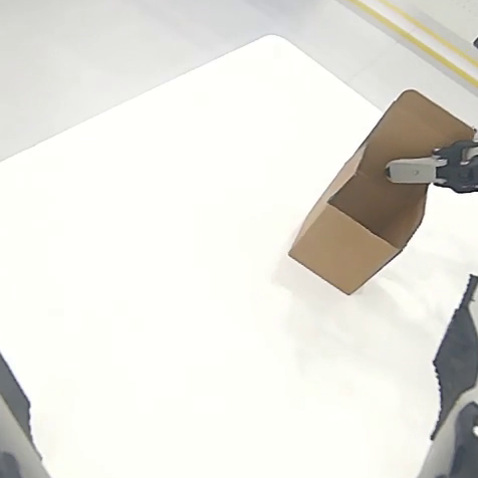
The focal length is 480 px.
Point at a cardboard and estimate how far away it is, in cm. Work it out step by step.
Location: (357, 228)
Edges: (322, 278), (443, 109)
Apparent size = sqrt((443 - 322)**2 + (278 - 109)**2) = 208 px
Actual size ~ 19.5 cm
Distance = focal length * actual size / apparent size = 480 * 19.5 / 208 = 45.0 cm
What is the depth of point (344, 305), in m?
0.492
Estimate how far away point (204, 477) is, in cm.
33.6
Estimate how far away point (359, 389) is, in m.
0.438
